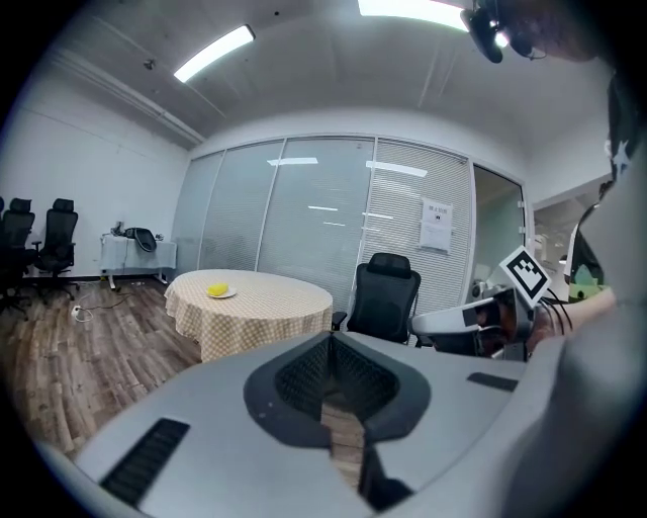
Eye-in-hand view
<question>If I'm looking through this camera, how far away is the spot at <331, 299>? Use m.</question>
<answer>1.0</answer>
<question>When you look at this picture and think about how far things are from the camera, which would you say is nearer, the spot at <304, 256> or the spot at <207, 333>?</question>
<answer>spot at <207, 333></answer>
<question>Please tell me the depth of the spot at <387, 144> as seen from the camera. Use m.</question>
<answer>1.3</answer>
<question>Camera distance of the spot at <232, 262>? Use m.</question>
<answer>1.7</answer>
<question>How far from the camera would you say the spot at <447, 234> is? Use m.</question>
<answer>1.2</answer>
